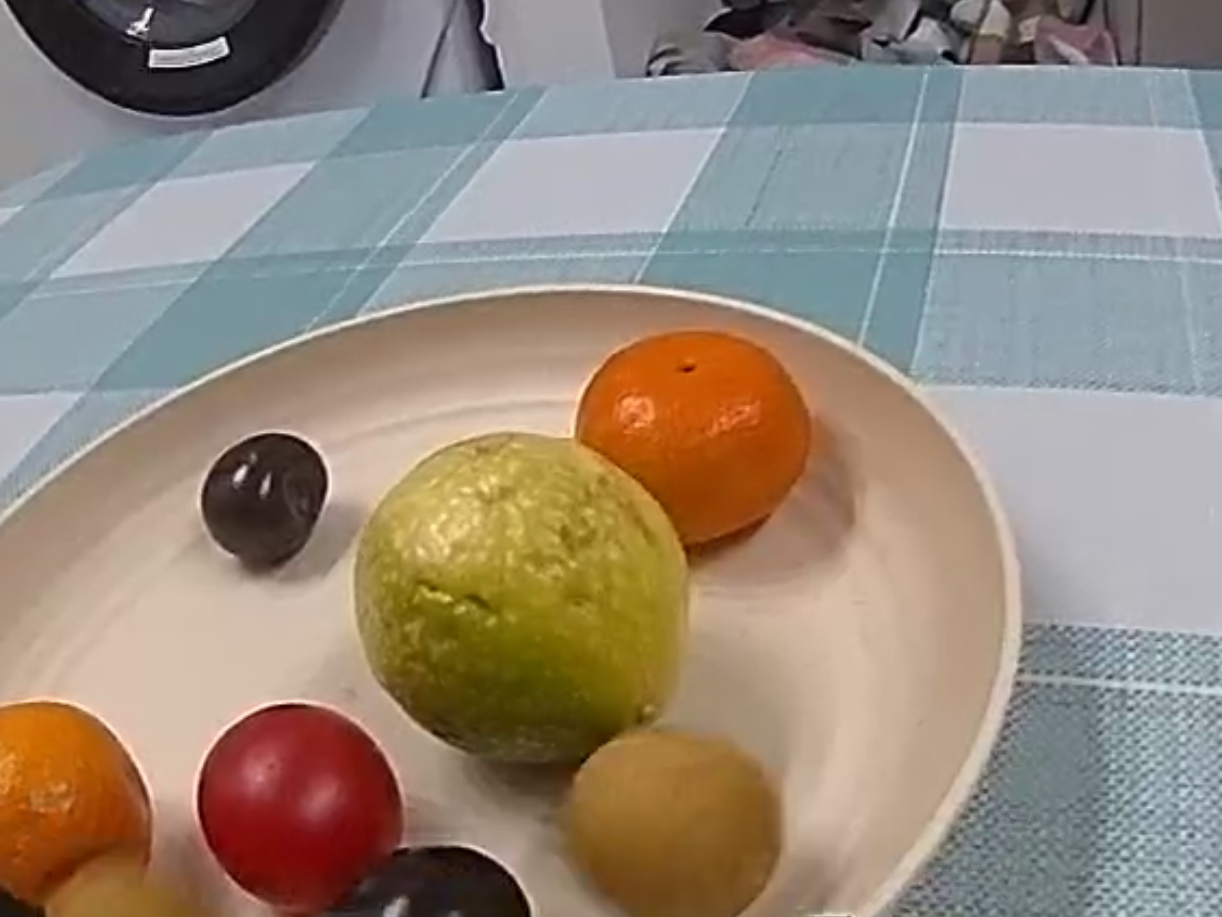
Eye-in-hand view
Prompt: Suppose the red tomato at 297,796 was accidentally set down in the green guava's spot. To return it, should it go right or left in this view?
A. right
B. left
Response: B

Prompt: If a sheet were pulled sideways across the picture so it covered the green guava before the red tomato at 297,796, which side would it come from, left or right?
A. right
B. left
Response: A

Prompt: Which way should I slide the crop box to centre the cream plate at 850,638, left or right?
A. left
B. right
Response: B

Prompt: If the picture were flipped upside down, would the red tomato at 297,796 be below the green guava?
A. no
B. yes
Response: A

